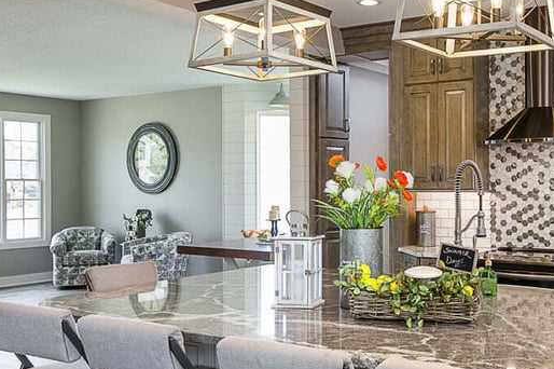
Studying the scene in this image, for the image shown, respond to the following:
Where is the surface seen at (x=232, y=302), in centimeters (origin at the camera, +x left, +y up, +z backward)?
(19, -51, -311)

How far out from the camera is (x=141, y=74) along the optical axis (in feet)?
31.4

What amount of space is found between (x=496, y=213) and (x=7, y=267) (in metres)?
8.02

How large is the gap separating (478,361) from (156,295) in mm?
1859

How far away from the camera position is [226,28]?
317cm

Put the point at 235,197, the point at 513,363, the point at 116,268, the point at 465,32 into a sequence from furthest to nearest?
the point at 235,197, the point at 116,268, the point at 465,32, the point at 513,363

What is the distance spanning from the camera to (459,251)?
2831 millimetres

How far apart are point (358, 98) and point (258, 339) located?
5250mm

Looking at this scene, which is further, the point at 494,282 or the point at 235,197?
the point at 235,197

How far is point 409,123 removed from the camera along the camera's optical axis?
5806mm

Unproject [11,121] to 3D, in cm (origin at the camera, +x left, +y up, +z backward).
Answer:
(390, 90, -1133)

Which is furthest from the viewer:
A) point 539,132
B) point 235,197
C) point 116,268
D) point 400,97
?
point 235,197

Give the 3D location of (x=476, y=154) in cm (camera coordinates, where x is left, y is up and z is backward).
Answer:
(-157, 24, -549)

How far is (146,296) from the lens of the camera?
3.39 metres

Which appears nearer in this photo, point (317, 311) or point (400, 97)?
point (317, 311)

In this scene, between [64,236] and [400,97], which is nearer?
[400,97]

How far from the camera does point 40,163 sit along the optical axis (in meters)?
11.8

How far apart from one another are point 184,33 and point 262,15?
14.2 feet

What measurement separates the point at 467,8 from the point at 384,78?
5219 mm

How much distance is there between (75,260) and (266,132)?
3.32m

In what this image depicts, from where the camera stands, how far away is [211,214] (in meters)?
10.5

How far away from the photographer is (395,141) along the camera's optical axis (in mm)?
5882

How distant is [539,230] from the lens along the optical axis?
17.8 feet
